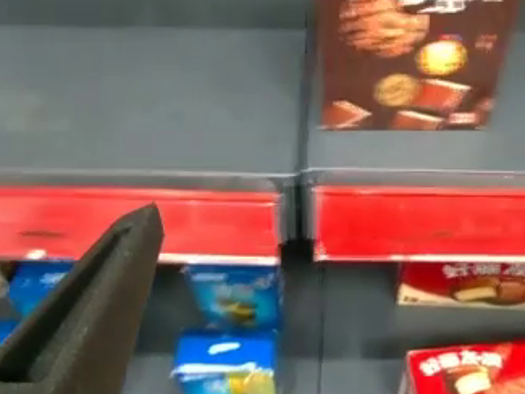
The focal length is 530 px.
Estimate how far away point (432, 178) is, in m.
0.282
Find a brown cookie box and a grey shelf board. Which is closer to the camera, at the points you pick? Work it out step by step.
Brown cookie box: pixel (417, 5), depth ≈ 24.3 cm
Grey shelf board: pixel (373, 328), depth ≈ 69.6 cm
Depths: 24.3 < 69.6
Closer: brown cookie box
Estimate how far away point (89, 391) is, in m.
0.085
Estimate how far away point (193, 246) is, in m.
0.286
